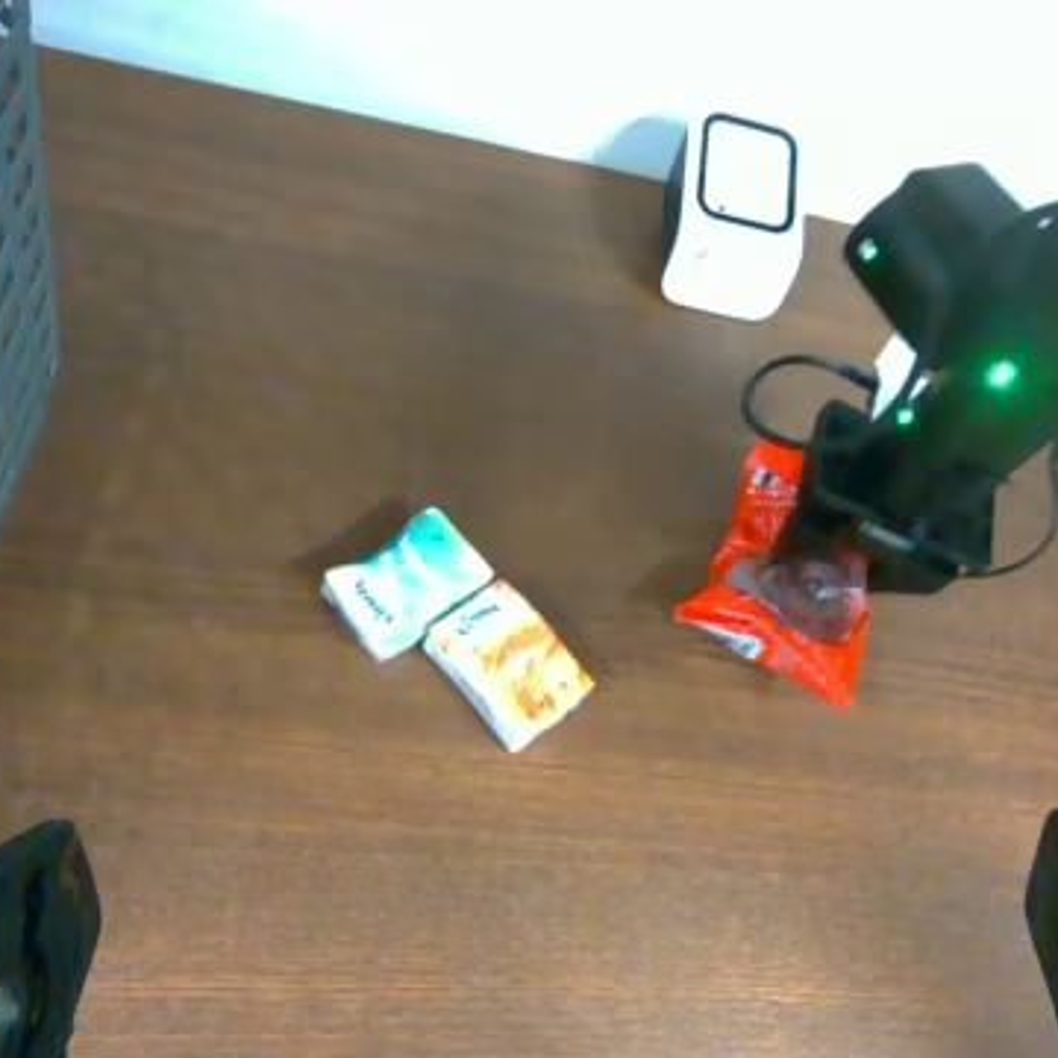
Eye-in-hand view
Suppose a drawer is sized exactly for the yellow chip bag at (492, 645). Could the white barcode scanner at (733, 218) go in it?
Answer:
no
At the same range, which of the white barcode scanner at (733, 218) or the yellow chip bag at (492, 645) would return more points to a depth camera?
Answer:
the white barcode scanner
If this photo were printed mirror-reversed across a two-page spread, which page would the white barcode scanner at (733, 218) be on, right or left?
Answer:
left
